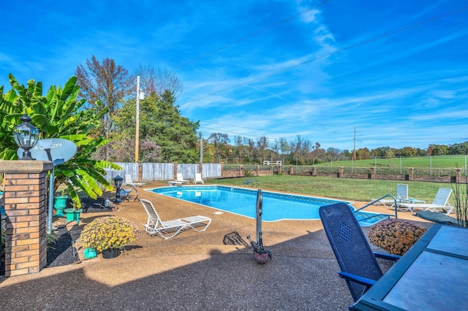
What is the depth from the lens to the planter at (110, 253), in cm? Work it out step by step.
Edges: (101, 254), (120, 252)
Actual size parallel to the image plane ≈ 28.9 cm
Size in pixels = sqrt((120 - 101)^2 + (254 - 252)^2) = 19 px
Focal length ≈ 250 px
Distance = focal length * actual size / size in pixels = 250 * 28.9 / 19 = 380.3 cm
